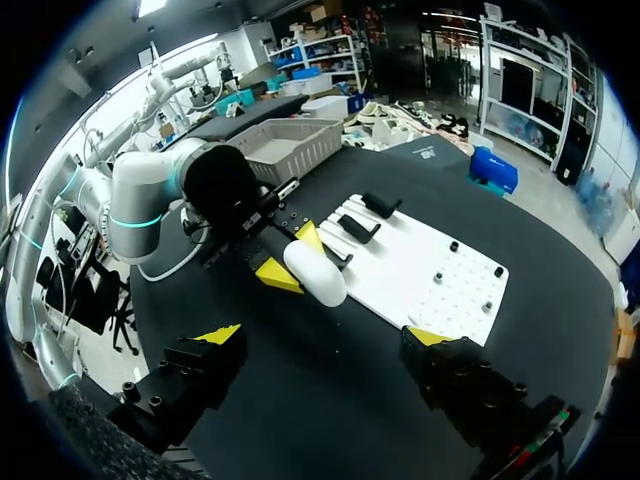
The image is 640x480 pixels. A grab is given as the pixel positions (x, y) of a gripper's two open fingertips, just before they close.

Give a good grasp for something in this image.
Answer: [[350, 244], [366, 226]]

